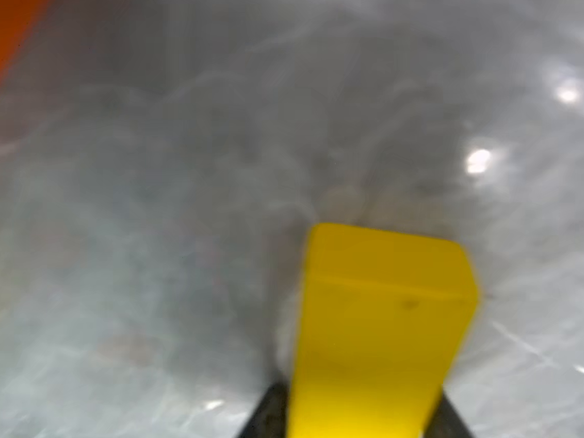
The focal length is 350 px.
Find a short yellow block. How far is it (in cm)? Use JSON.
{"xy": [391, 293], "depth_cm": 6.0}
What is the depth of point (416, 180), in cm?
6.4
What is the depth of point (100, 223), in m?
0.07
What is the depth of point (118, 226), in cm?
7.1
